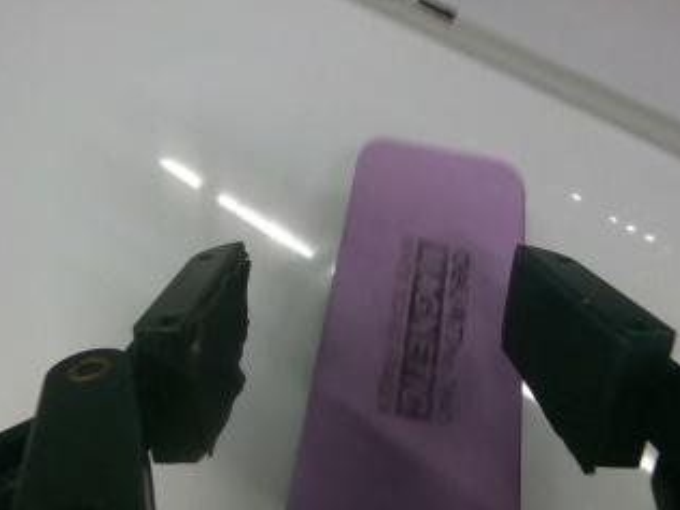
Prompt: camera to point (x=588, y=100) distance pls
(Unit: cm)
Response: about 19.3 centimetres

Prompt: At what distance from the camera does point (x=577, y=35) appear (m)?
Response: about 0.223 metres

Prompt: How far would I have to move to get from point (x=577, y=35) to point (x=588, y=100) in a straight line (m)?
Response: about 0.052 metres

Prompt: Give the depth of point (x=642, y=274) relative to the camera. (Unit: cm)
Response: about 16.3 centimetres

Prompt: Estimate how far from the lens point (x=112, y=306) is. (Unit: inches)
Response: about 5.6 inches

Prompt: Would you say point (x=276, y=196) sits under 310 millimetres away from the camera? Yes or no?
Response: yes

